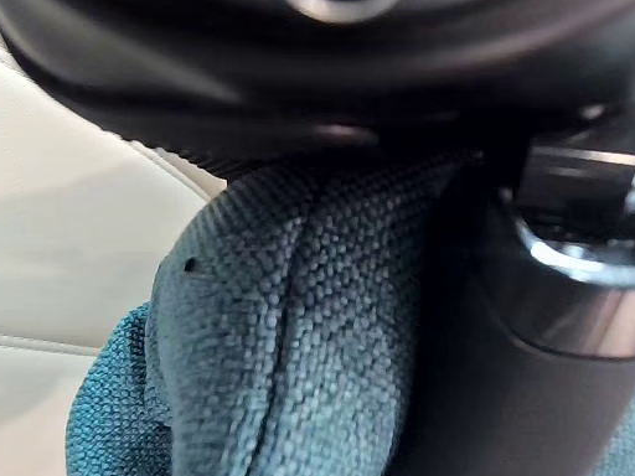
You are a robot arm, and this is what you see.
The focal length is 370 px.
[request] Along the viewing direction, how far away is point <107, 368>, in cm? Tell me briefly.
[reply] Roughly 9.3 cm.
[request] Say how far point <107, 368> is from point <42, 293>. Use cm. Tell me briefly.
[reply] About 24.0 cm apart.
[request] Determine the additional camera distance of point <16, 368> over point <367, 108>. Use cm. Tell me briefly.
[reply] Something like 22.9 cm.
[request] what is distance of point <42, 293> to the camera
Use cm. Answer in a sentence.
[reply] Its depth is about 28.4 cm.
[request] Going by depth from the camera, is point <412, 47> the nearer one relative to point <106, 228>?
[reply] Yes
